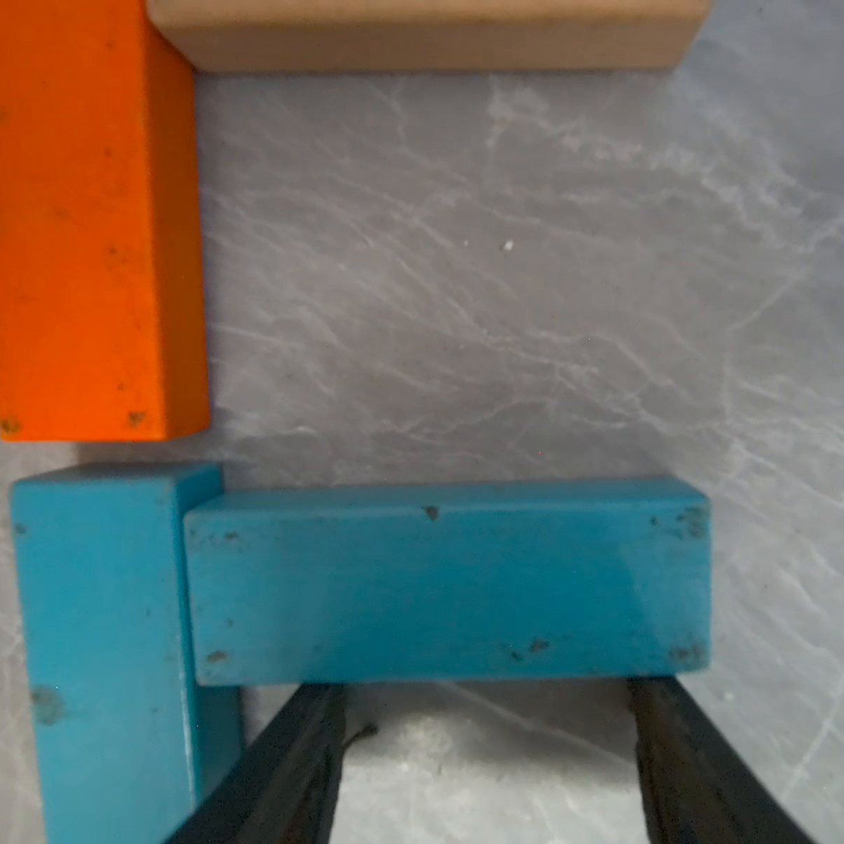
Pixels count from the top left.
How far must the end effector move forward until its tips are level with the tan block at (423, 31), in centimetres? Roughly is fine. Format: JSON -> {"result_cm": 3}
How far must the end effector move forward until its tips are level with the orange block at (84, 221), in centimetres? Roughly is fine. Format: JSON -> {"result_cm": 2}
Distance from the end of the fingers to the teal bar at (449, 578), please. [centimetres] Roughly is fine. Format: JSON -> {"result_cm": 3}
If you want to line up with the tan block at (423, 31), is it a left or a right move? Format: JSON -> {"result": "left"}
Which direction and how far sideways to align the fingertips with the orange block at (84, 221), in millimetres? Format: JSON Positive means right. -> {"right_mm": -67}
